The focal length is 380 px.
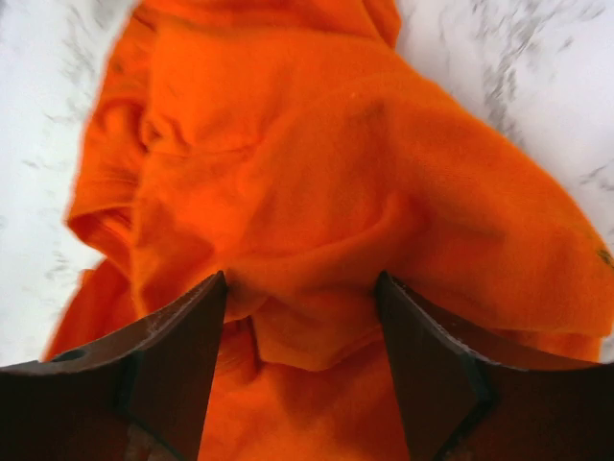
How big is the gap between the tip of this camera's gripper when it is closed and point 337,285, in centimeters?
1.8

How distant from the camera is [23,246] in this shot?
27.6 centimetres

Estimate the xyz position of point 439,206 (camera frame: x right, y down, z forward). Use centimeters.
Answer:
(4.5, -0.8, 12.5)

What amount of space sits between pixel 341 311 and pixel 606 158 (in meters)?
0.107

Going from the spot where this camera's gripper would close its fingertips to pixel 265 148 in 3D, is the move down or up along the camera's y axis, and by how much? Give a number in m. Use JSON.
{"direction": "up", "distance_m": 0.052}

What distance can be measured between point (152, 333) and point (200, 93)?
10.3 centimetres

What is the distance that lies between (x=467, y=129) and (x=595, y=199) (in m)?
0.054

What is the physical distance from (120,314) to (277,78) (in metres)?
0.139

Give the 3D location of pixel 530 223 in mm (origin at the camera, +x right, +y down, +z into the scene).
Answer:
(69, -3, 115)

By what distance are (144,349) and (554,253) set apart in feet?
0.381

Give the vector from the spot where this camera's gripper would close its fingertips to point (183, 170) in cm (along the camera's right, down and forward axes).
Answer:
(-4.9, -4.6, 0.9)

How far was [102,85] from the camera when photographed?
0.629 ft

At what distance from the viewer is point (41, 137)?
262mm

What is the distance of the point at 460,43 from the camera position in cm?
14.7

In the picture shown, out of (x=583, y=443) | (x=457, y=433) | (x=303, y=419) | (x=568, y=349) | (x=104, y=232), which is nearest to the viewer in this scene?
(x=583, y=443)

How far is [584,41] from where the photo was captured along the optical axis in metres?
0.130

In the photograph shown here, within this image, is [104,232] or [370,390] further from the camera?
[104,232]

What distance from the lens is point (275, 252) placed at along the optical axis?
143 millimetres

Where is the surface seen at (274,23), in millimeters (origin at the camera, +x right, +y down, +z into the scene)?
(-13, -88, 157)

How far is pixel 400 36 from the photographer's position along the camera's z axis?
6.16 inches

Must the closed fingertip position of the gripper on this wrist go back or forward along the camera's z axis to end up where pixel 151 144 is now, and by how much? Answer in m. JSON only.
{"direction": "forward", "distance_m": 0.025}

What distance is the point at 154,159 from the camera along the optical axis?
0.543ft

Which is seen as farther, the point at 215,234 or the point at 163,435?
the point at 215,234

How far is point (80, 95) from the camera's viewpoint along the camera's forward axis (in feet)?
0.798

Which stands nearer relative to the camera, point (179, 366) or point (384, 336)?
point (179, 366)

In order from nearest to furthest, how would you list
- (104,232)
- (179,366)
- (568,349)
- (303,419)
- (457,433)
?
(457,433) < (179,366) < (568,349) < (303,419) < (104,232)
